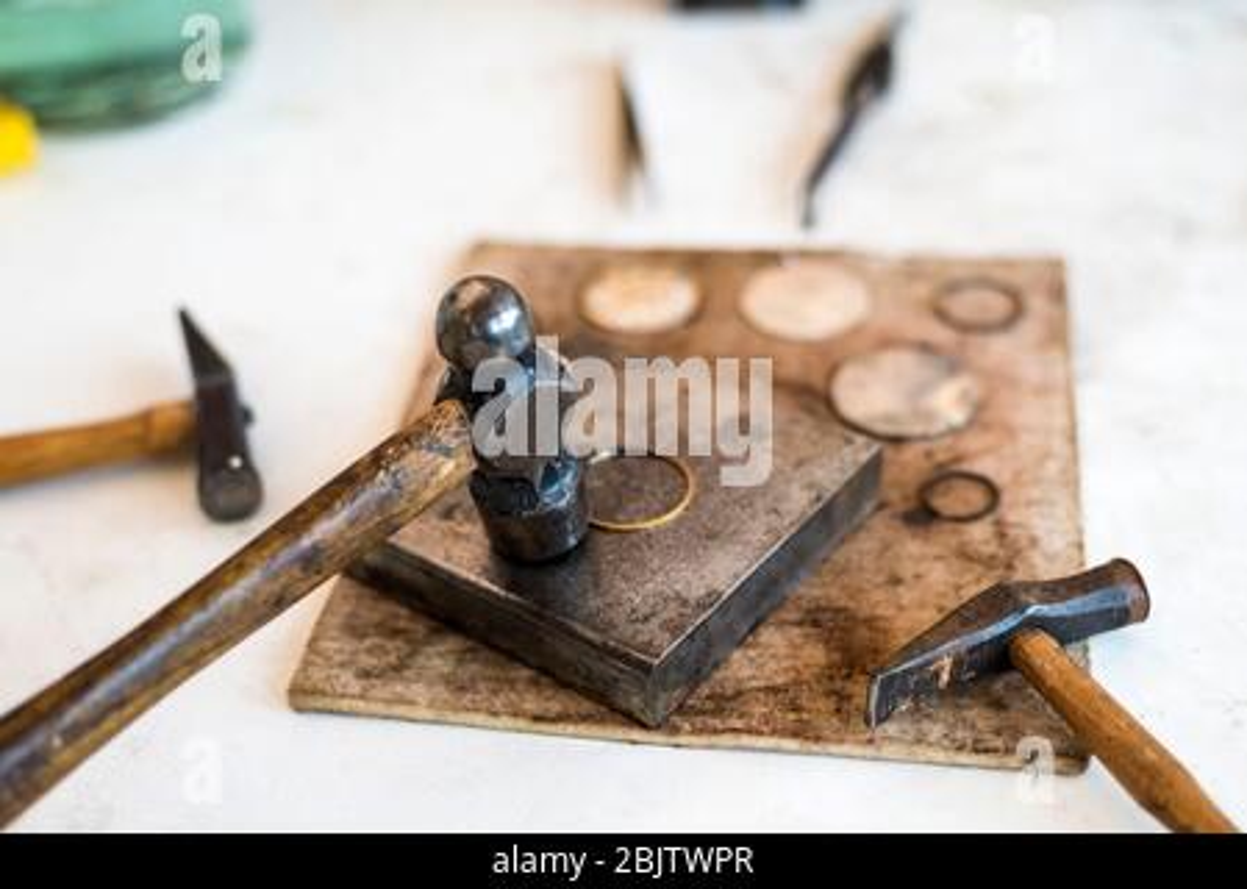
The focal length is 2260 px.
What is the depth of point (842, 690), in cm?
61.8
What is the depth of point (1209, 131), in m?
0.867
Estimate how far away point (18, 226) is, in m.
0.865
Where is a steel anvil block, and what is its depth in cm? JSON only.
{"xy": [648, 576], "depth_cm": 62.4}
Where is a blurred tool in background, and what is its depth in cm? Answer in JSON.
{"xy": [854, 106], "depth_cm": 88.1}
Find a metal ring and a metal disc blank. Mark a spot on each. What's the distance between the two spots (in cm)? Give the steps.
Metal ring: at (659, 518), depth: about 64.3 cm
Metal disc blank: at (904, 393), depth: about 72.4 cm
Gap in the image plane: about 8.8 cm
Depth gap = 72.4 - 64.3 = 8.1 cm
Distance = sqrt(gap in the image plane^2 + depth gap^2) = sqrt(8.8^2 + 8.1^2) = 12.0 cm
